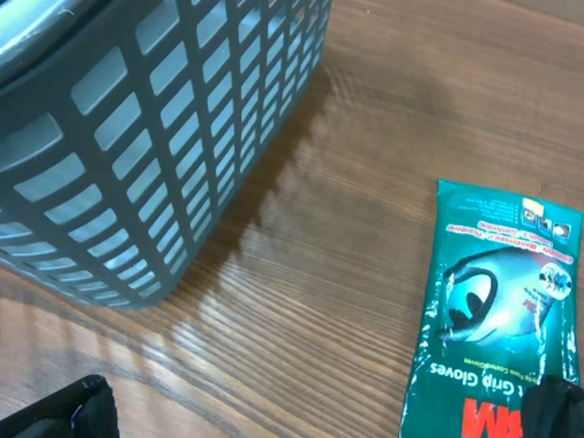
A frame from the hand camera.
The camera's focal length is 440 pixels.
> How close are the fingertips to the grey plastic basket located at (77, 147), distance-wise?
5.4 in.
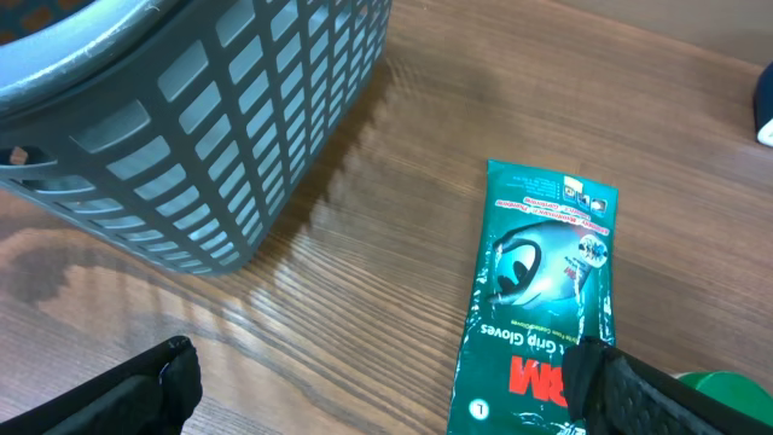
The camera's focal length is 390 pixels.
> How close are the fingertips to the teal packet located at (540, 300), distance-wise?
11.7 in.
